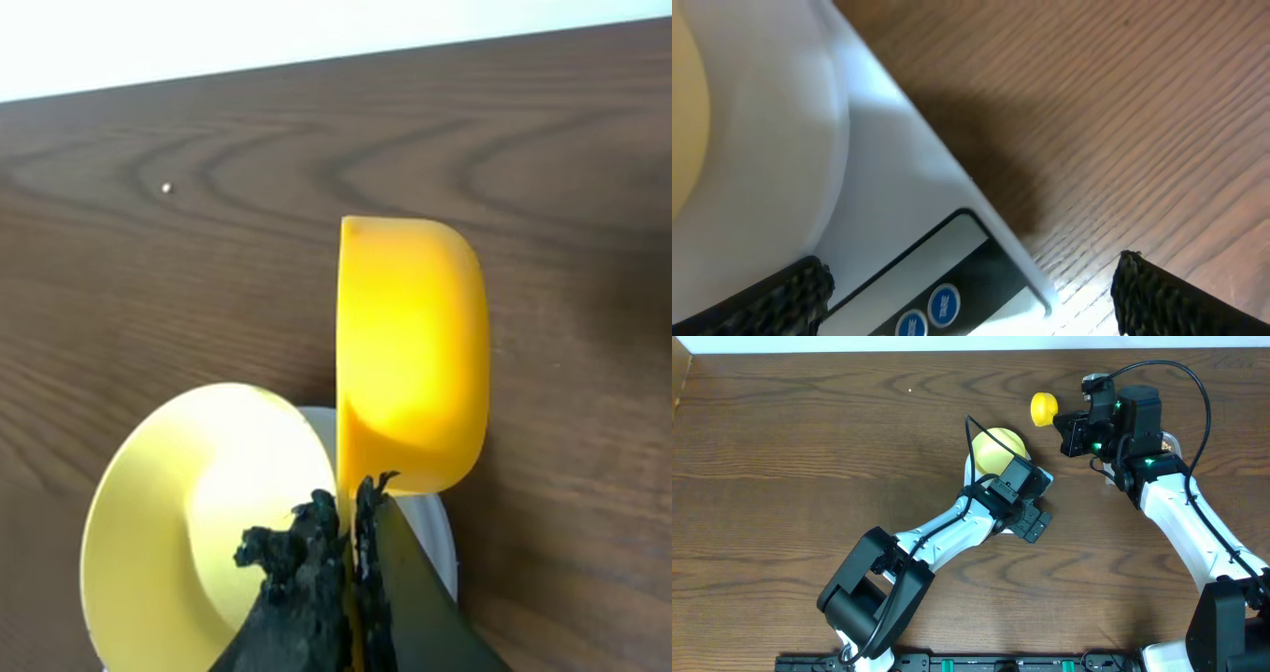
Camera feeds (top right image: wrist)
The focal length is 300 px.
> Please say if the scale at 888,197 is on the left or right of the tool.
left
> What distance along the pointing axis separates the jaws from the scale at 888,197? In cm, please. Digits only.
1.4
